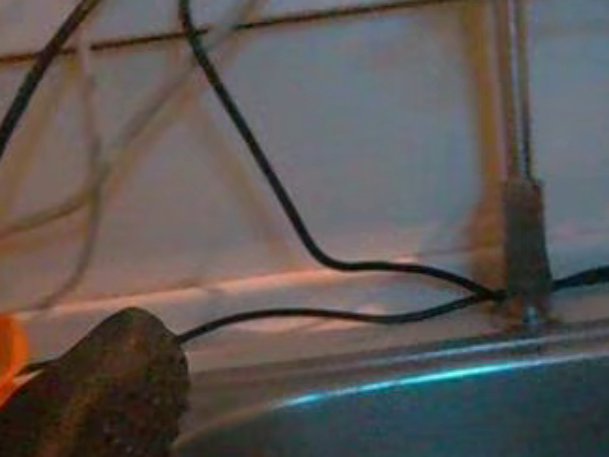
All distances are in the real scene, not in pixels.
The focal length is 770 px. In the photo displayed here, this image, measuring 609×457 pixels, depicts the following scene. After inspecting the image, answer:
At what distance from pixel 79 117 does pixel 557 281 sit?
314 millimetres

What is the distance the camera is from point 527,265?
1.358ft

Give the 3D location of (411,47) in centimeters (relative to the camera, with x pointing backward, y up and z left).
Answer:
(-45.4, 10.5, -6.3)

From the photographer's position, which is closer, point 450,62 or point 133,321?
point 133,321

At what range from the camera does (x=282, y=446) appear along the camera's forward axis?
412mm

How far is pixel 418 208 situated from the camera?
483 mm

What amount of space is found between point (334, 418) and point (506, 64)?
0.722 ft

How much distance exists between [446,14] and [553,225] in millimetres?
156

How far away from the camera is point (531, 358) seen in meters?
0.417

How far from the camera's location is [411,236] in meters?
0.489

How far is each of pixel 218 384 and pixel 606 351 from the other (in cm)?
22.3

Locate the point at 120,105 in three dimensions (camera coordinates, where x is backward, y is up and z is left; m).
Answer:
(-0.463, 0.070, 0.108)

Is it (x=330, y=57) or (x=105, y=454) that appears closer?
(x=105, y=454)

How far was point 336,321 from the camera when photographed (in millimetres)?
496

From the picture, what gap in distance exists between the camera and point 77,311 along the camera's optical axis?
50.8 cm

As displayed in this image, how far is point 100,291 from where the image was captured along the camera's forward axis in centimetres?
51.0

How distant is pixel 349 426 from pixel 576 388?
0.130 m

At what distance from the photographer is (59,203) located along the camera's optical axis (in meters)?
0.484

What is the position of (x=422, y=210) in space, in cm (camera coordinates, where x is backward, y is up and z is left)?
(-48.3, 1.0, -7.5)

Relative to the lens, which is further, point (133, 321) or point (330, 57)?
point (330, 57)

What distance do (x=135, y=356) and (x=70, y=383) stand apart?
0.033ft
